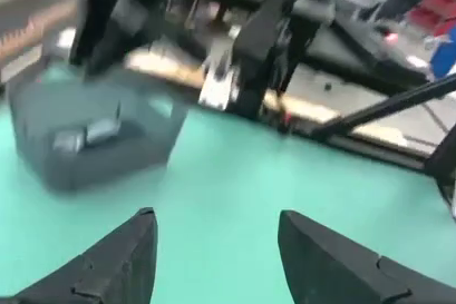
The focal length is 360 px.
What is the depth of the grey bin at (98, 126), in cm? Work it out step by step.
Real span ≈ 20.6 cm
Opposite edges: (16, 140), (170, 100)
Span in the image = √((170 - 16)² + (140 - 100)²) = 159 px
Distance from the camera = focal length × real span / span in the image = 360 × 20.6 / 159 = 46.6 cm
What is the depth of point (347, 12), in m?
1.17
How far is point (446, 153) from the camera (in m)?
0.61
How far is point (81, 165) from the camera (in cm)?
39.9
